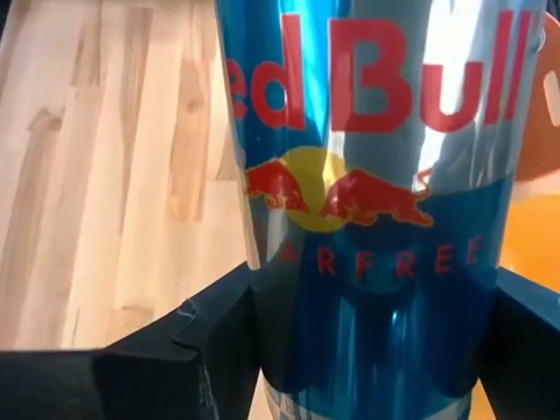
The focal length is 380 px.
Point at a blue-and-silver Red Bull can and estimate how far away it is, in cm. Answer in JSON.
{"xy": [373, 186], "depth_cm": 6.1}
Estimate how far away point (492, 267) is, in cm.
7.5
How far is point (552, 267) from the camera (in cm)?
36.0
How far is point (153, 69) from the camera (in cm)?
47.7
